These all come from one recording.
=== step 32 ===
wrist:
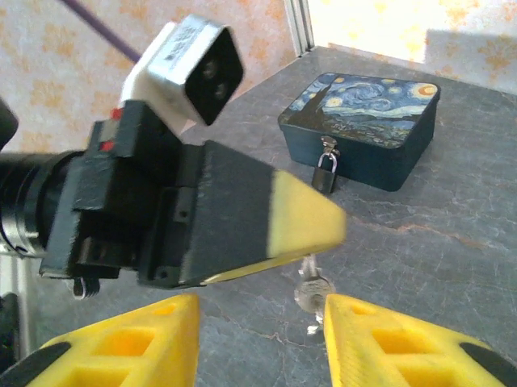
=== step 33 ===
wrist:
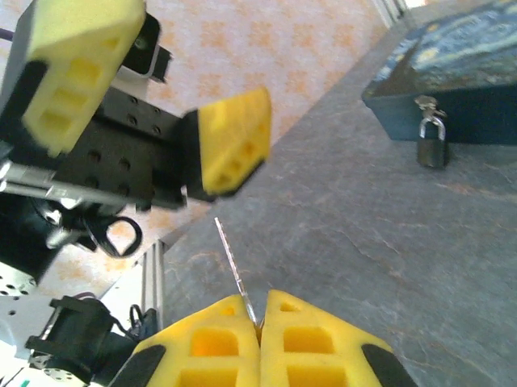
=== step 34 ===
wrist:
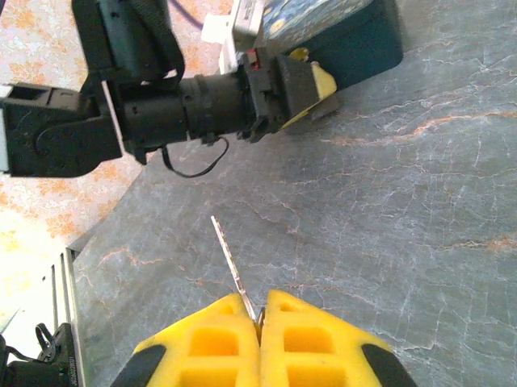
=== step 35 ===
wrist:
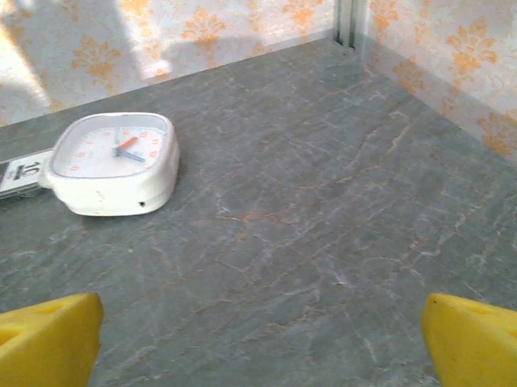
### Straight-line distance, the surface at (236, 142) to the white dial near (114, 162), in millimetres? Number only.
111

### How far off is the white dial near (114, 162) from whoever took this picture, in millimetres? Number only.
243

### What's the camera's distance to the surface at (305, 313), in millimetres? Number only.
183

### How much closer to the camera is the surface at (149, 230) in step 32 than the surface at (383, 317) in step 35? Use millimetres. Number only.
44

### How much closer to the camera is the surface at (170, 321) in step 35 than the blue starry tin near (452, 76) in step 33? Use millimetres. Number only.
98

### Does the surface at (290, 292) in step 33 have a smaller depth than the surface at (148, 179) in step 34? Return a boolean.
True

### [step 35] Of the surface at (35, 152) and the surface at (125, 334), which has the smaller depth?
surface at (125, 334)

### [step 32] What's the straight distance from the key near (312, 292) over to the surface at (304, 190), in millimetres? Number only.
45

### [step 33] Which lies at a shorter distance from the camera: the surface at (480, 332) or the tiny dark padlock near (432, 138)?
surface at (480, 332)

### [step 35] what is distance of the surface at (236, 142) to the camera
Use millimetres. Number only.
302

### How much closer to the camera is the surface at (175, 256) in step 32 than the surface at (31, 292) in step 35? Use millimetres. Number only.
83

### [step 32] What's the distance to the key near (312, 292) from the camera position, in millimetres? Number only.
135

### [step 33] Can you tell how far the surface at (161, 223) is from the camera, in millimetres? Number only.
709

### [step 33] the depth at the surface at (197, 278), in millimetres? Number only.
505

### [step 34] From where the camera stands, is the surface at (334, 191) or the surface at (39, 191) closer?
surface at (334, 191)

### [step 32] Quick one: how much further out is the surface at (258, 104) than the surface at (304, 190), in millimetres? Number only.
497

